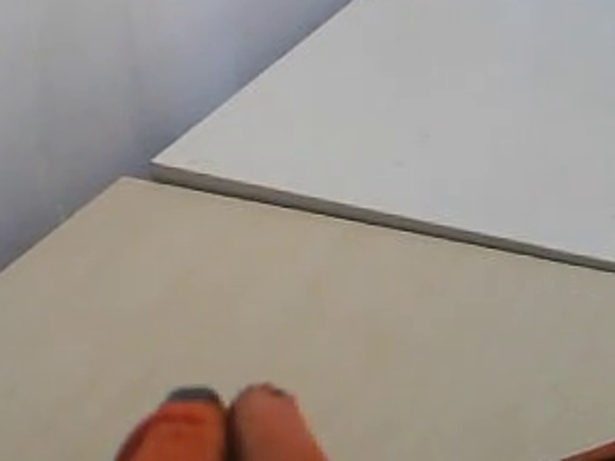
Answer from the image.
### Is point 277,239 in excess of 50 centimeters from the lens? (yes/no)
Yes.

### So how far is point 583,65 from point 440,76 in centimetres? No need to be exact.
16

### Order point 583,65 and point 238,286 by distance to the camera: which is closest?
point 238,286

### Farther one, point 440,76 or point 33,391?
point 440,76

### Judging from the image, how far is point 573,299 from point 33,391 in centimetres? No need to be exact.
43

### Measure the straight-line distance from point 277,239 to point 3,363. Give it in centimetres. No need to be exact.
27

